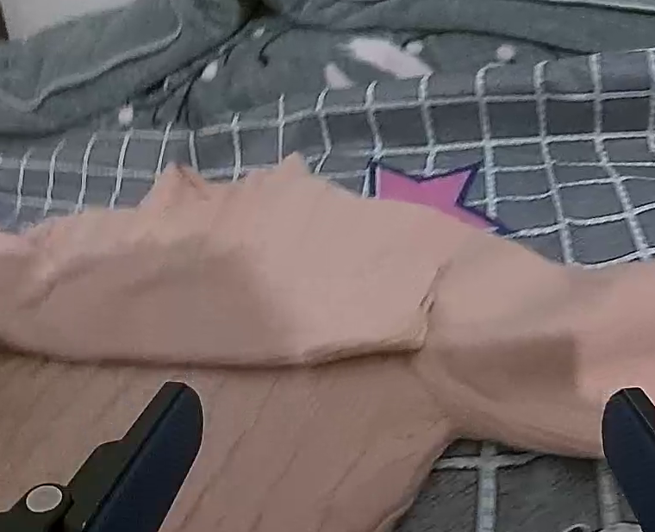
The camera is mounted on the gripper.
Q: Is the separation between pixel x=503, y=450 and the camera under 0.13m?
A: No.
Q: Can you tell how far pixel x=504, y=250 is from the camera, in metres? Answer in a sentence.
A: It's about 0.274m away.
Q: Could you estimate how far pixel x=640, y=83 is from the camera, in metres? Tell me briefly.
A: Maybe 0.308m.
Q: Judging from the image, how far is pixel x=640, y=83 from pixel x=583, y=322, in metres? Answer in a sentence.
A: I get 0.223m.
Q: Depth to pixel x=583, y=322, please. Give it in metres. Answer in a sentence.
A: Pixel x=583, y=322 sits about 0.191m away.
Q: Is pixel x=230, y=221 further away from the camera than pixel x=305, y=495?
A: Yes.
